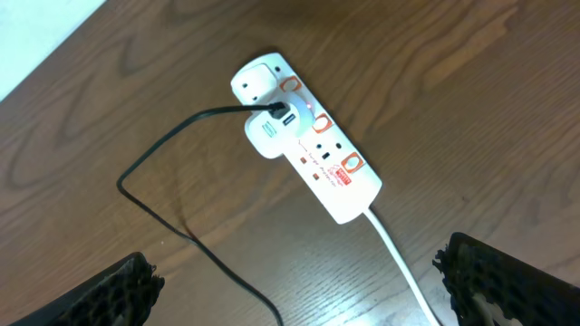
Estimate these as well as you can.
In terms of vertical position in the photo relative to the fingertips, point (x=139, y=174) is further up.
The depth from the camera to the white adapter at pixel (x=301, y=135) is 0.30 m.
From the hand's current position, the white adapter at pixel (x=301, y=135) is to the right.
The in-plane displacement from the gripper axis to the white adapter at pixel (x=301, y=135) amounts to 0.01 m right and 0.03 m down.
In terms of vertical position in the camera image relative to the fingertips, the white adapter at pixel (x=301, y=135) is further up.
